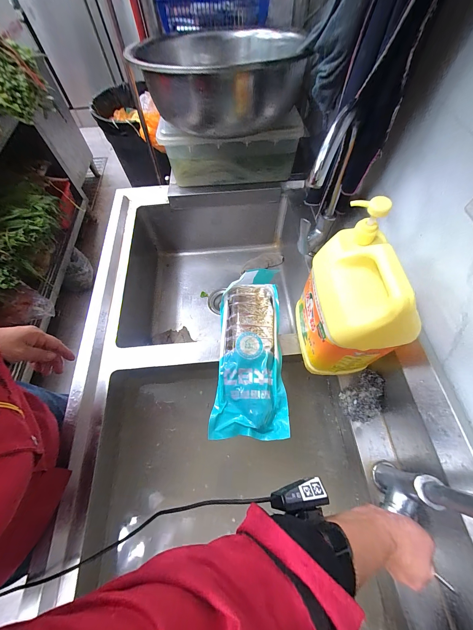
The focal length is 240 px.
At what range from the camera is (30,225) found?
3.688ft

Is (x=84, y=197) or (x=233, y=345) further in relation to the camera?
(x=84, y=197)

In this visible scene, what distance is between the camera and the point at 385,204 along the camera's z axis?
0.32 m

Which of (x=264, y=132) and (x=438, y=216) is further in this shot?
(x=264, y=132)

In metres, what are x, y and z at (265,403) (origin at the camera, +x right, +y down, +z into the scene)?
(0.059, 0.179, 0.480)

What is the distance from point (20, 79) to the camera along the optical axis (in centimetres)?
106.5

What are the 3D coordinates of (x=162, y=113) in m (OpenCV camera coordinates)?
(-0.191, -0.520, 0.616)

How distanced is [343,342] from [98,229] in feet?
6.77

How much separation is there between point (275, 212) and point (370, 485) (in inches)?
32.22

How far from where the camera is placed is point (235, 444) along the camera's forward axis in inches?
23.21

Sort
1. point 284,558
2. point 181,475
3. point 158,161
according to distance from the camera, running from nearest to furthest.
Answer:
point 284,558
point 181,475
point 158,161

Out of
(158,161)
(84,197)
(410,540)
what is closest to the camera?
(410,540)

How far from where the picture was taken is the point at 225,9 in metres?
0.65

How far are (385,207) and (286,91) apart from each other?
1.521ft

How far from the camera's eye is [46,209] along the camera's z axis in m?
1.25

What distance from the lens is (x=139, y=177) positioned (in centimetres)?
142.5

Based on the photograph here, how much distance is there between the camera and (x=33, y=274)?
1.15 m

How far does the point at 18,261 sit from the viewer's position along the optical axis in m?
1.03

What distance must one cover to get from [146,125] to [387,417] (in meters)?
1.27

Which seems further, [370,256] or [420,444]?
[420,444]

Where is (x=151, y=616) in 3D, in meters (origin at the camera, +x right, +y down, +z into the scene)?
(-0.054, 0.190, 0.150)

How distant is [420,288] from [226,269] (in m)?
0.70

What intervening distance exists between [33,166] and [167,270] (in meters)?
1.20
